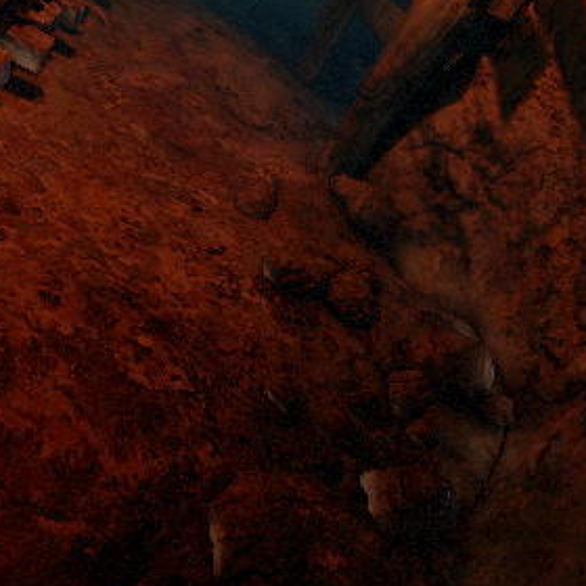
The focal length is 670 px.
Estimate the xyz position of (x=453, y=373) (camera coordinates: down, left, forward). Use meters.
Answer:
(0.33, -0.65, 2.66)

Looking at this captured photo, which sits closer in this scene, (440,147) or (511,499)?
(511,499)

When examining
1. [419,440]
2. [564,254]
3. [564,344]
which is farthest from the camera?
[564,254]

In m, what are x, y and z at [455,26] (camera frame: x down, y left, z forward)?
(-1.33, -0.83, 3.53)

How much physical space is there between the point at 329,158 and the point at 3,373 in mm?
2789

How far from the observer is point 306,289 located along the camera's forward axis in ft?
8.87

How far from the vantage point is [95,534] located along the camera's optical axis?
1.34 meters

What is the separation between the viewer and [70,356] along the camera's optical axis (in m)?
1.63

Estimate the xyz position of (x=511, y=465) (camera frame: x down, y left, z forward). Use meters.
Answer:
(0.65, -0.82, 2.44)

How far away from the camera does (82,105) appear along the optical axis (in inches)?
127

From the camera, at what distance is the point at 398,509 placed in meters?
2.06

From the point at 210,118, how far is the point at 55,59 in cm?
91

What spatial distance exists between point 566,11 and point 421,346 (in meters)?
1.87

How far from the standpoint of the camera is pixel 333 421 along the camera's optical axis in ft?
7.71

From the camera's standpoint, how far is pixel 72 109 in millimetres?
3122

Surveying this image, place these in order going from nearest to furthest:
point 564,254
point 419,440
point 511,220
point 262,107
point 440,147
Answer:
point 419,440 < point 564,254 < point 511,220 < point 440,147 < point 262,107

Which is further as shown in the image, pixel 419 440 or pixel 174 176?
pixel 174 176

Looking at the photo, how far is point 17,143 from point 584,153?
8.05 ft

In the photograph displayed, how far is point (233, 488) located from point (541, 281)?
2.08 meters

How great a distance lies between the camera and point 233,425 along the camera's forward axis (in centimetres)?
197

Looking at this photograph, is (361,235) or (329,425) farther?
(361,235)

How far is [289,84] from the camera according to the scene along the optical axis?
5671 mm

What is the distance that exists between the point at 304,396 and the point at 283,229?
1188 mm
